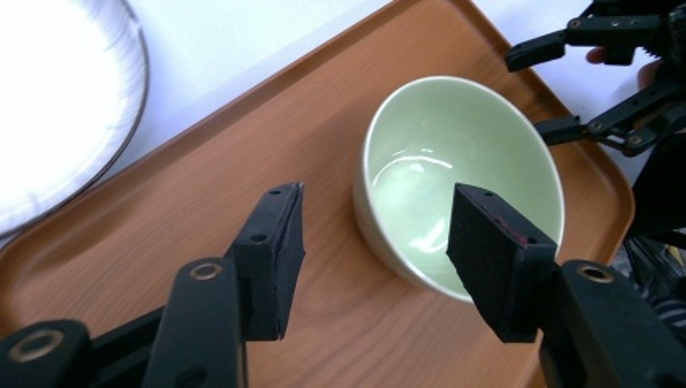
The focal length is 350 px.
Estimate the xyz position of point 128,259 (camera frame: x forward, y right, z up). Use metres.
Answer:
(0.176, -0.108, -0.033)

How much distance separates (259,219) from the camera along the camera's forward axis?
8.3cm

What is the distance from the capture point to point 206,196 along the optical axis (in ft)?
0.646

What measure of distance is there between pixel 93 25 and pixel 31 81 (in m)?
0.044

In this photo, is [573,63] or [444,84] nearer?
[444,84]

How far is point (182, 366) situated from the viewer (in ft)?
0.157

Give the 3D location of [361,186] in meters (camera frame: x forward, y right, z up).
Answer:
(0.171, 0.009, 0.004)

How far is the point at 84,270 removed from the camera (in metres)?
0.169

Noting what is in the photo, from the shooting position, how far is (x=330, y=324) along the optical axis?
201 millimetres

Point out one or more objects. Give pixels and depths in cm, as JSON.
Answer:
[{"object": "bowl", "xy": [453, 172], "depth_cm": 24.0}]

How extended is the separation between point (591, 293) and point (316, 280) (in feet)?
0.521

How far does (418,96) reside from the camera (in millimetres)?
197

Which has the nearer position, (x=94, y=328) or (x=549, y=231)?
(x=94, y=328)

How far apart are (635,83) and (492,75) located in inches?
7.81

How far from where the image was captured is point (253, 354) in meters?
0.183

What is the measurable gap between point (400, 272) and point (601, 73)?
1.103ft

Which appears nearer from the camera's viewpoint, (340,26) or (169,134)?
(169,134)

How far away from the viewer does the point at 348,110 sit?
244 mm
